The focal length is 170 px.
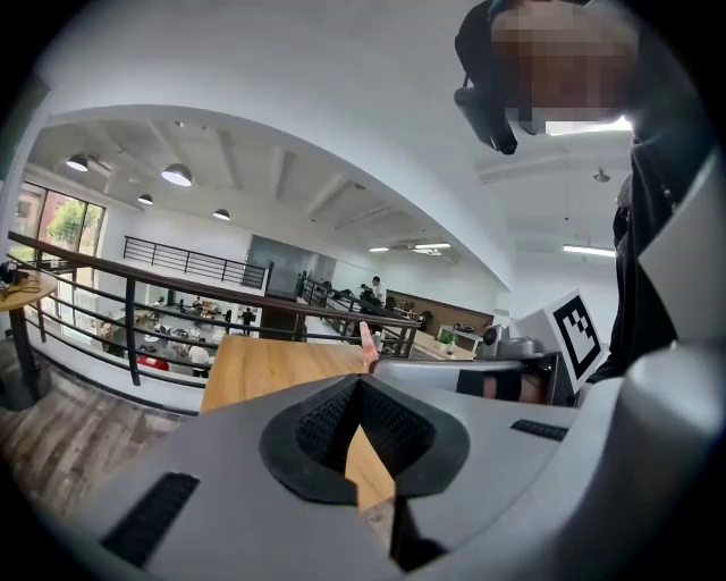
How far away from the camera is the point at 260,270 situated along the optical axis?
5.530m

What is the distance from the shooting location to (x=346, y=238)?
262.14 inches

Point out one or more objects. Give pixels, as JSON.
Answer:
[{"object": "black railing", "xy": [114, 283]}, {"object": "shrimp", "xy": [369, 339]}]

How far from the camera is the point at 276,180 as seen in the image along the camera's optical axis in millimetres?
4052

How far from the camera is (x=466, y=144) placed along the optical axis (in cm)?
167.8

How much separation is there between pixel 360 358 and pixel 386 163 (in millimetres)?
1583

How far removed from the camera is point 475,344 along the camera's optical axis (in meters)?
3.657

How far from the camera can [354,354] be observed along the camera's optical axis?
1.171 m

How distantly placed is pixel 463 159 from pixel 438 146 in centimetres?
56.0

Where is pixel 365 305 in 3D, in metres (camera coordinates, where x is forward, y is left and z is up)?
(2.741, -0.094, -0.234)

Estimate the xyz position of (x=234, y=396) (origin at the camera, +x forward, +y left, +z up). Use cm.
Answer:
(46.4, 43.8, -36.8)

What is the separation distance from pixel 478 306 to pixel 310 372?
4.821 m

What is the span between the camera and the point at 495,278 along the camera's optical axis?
2877mm

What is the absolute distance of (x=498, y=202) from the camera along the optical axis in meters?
2.407

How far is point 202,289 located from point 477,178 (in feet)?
11.419

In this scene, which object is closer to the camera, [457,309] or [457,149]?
[457,149]

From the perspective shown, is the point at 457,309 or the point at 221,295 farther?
the point at 457,309

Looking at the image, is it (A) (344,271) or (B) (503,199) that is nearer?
(B) (503,199)
